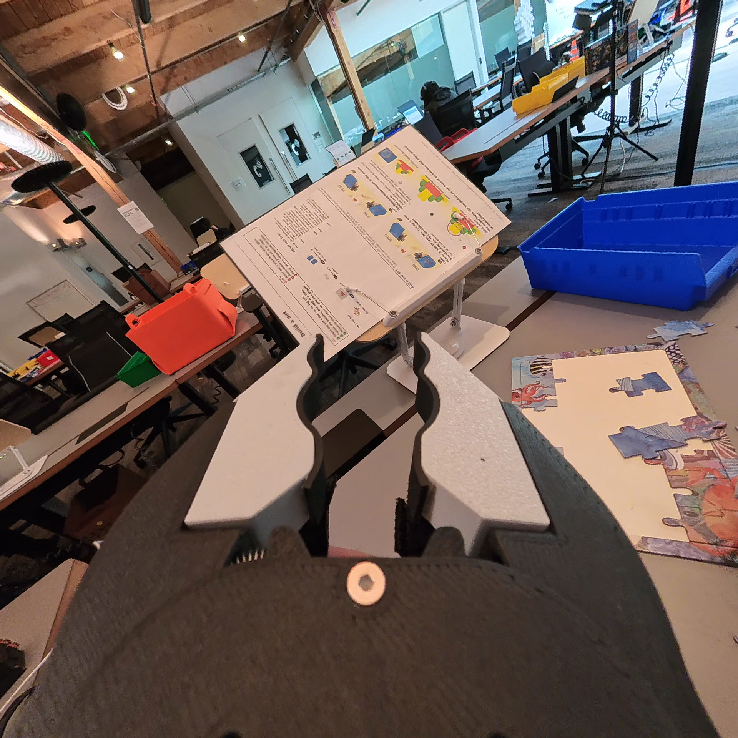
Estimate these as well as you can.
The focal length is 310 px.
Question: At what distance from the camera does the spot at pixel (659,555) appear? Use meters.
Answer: about 0.29 meters

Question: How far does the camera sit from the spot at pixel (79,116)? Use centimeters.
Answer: about 423 centimeters

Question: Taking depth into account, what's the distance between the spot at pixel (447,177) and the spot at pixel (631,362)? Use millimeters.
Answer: about 440 millimeters

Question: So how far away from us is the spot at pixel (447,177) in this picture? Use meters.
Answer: about 0.58 meters

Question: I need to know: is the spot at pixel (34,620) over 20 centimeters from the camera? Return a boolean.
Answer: true

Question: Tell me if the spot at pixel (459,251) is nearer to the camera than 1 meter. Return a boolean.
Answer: true

